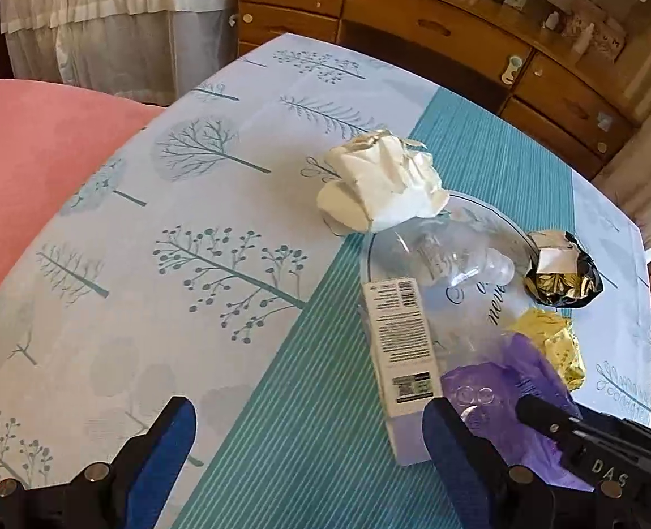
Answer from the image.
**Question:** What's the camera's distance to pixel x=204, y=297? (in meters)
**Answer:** 0.229 m.

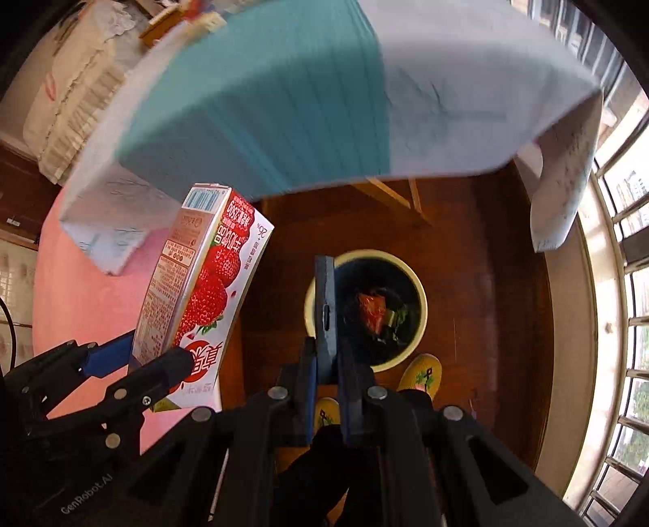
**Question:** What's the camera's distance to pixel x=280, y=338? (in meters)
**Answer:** 0.759 m.

